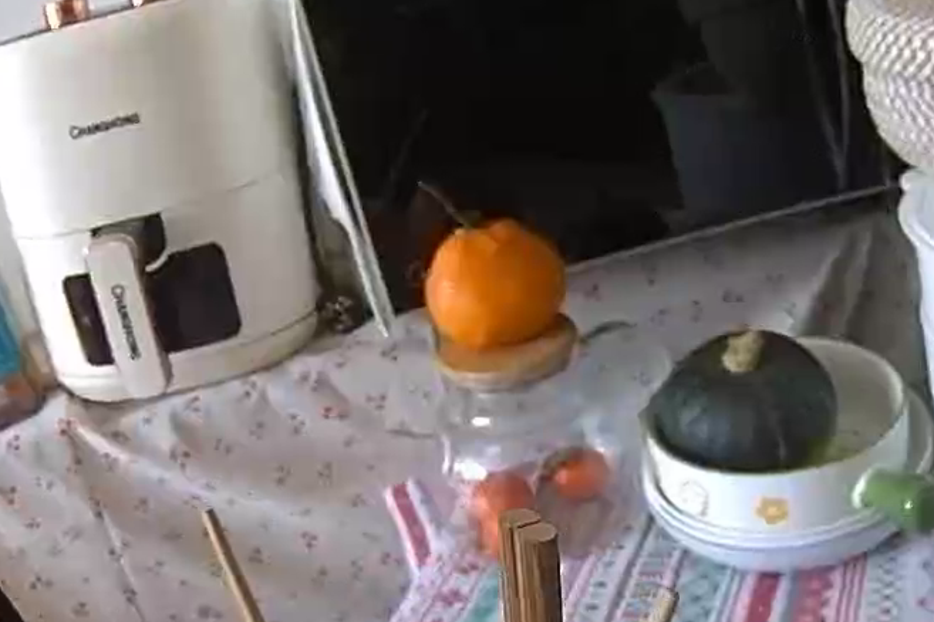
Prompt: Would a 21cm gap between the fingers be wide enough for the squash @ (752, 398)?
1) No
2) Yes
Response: 2

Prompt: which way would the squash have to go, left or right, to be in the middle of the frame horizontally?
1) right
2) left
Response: 2

